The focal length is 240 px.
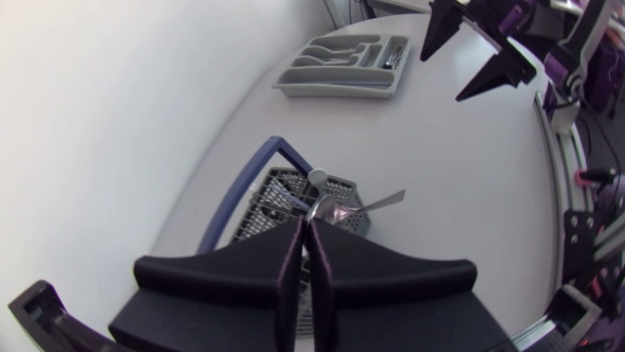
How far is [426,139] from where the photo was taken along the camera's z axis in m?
0.43

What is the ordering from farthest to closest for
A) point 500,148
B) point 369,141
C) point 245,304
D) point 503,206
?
point 369,141 → point 500,148 → point 503,206 → point 245,304

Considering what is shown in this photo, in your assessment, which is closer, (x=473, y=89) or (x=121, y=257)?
(x=473, y=89)

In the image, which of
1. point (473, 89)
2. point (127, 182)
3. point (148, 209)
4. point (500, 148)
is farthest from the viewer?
point (148, 209)

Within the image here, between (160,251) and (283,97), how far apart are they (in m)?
0.60

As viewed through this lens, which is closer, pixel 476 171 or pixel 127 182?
pixel 476 171

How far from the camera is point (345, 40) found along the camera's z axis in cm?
70.8

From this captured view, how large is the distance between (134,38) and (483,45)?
100.0 cm

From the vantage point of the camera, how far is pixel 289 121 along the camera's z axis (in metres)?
0.63

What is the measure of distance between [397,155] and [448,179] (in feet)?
0.36

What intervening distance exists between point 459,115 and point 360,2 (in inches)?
48.29

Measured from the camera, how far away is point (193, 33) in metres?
0.60

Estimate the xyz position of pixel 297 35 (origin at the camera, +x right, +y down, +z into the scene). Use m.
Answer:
(-0.069, -0.685, 1.031)

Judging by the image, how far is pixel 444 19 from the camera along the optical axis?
8.37 inches

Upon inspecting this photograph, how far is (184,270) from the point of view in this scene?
4.0cm

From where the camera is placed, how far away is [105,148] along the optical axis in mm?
447

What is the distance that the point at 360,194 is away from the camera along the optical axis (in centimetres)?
42.6

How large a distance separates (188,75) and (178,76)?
35mm

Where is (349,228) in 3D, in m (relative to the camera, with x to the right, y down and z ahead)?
(0.049, 0.070, 0.313)

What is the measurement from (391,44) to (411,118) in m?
0.31

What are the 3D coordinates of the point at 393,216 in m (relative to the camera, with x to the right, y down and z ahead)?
(0.132, 0.068, 0.377)

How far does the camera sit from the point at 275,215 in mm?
329

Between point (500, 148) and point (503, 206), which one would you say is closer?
point (503, 206)
